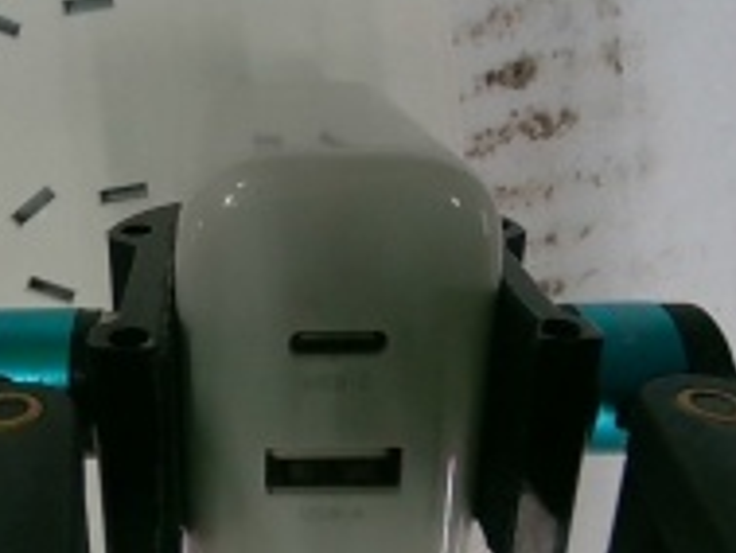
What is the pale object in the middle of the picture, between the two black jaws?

It looks like a white charger with two ports on its face.

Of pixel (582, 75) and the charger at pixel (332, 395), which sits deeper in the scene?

Pixel (582, 75).

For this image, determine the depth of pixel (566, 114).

0.175 m.

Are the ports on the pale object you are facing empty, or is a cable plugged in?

Both ports are empty, with no cable plugged in.

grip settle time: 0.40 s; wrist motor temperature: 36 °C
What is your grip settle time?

0.40 s

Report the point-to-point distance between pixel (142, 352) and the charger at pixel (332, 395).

0.022 m.

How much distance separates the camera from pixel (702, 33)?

0.179 m.

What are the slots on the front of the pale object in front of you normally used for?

Plugging in USB cables

